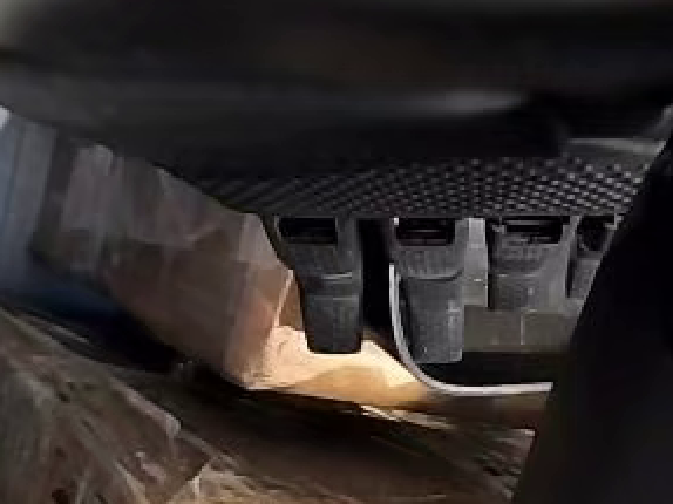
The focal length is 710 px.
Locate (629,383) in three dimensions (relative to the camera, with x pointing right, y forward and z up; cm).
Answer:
(2.5, 5.8, -1.1)

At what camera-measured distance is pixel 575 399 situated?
2.51 inches

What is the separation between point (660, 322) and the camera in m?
0.06

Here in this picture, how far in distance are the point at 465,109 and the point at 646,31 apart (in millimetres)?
16

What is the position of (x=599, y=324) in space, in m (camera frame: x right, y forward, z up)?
(0.024, 0.063, -0.007)

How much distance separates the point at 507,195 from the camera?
0.286ft

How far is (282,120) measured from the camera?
0.07 m

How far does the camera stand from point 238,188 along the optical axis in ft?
0.32

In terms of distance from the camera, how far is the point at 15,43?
63mm

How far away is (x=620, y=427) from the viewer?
58 mm

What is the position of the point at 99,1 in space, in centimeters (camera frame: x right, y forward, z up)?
(-1.6, 5.7, 1.7)

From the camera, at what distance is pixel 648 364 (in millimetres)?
56

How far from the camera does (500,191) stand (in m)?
0.09
